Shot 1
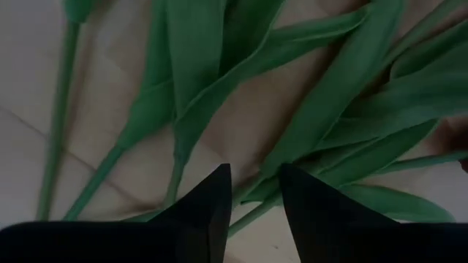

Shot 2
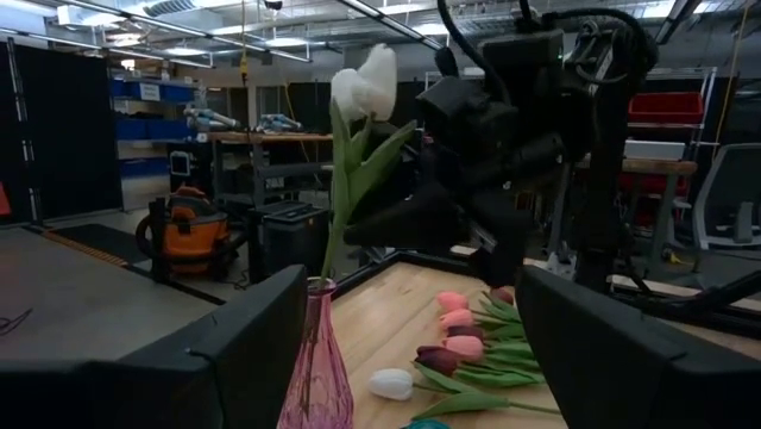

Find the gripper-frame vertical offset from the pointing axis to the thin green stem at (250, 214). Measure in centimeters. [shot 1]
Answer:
Measured in the wrist cam image, the thin green stem at (250, 214)'s vertical distance from the end effector's aim line is 3.0 centimetres down.
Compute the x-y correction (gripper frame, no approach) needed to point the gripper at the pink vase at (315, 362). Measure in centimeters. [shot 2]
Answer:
In the plane normal to the approach direction, the tool must move to align with the pink vase at (315, 362) by 6.9 centimetres to the left and 17.7 centimetres down.
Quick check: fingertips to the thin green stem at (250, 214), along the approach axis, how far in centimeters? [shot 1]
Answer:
For the fingertips to be even with the thin green stem at (250, 214), the arm must advance 0.7 centimetres.
